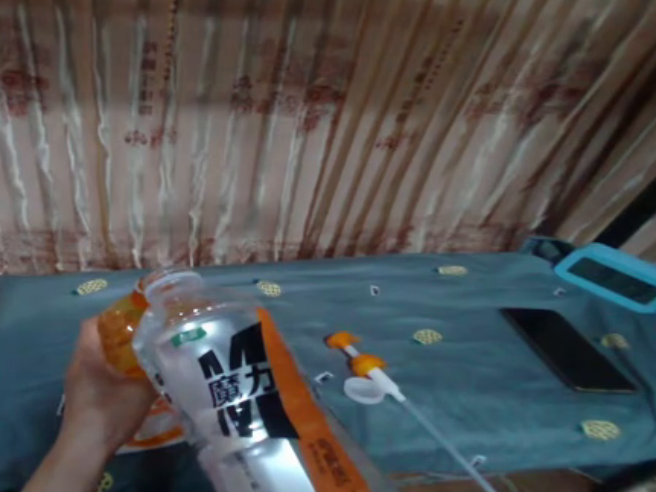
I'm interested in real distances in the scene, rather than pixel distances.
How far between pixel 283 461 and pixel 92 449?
15.3 cm

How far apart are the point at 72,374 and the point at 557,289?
0.764 metres

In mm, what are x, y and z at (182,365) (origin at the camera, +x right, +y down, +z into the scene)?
(-75, 80, 238)

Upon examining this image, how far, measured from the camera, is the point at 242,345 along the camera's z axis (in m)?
0.247

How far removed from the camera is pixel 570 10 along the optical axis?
1.141m

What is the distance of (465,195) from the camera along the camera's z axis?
139.5cm

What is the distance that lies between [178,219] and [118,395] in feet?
2.487

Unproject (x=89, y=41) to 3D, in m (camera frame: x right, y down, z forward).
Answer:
(-0.411, -0.476, 0.755)

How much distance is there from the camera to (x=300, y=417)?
0.233 m

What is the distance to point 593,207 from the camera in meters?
1.344

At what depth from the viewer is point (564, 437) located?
0.620m

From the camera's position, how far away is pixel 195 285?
0.310 metres

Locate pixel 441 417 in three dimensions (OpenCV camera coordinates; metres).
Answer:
(0.104, 0.235, 0.569)

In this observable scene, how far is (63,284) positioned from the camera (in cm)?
56.7

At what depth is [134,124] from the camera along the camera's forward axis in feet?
2.845
